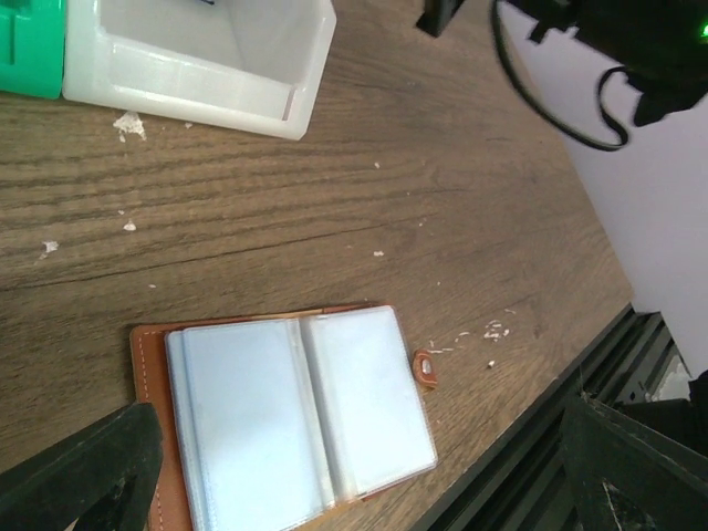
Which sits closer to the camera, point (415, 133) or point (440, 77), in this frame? Point (415, 133)
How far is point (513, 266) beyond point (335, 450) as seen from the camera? About 20.4 centimetres
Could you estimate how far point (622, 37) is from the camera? About 16.1 centimetres
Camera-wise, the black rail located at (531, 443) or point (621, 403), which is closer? The black rail located at (531, 443)
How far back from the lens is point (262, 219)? About 25.2 centimetres
